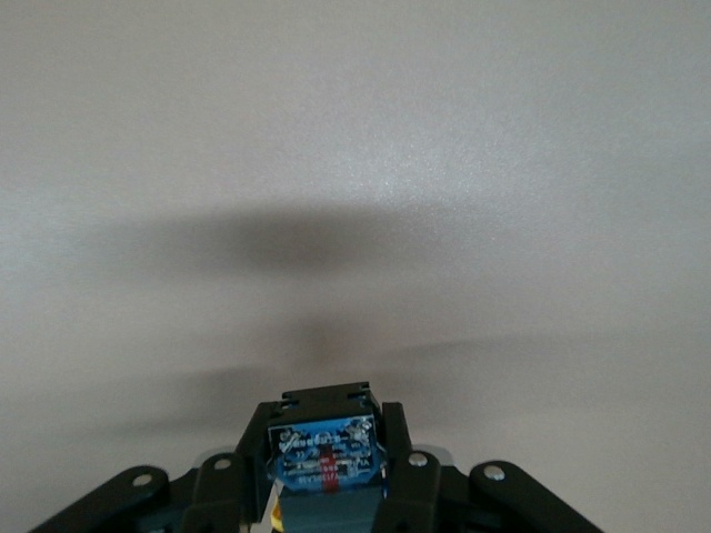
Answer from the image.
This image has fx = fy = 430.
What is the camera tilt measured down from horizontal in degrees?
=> 83°.
